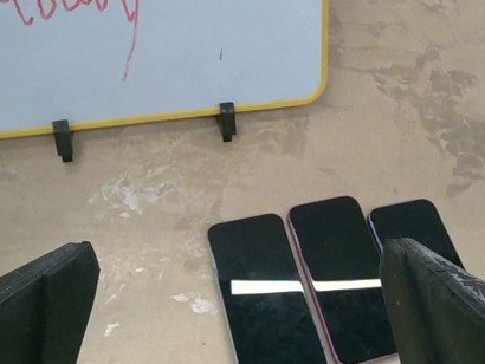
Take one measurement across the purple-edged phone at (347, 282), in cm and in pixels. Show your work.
Actual size: about 14.2 cm
Opposite edges: (321, 200), (372, 359)
Apparent size = sqrt((372 - 321)^2 + (359 - 200)^2) = 167 px
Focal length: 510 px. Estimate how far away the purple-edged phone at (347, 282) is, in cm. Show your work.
Depth = focal length * actual size / apparent size = 510 * 14.2 / 167 = 43.4 cm
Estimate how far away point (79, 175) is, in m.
0.461
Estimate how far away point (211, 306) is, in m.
0.418
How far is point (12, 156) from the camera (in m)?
0.462
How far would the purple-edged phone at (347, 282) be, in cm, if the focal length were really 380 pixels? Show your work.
Depth = focal length * actual size / apparent size = 380 * 14.2 / 167 = 32.3 cm
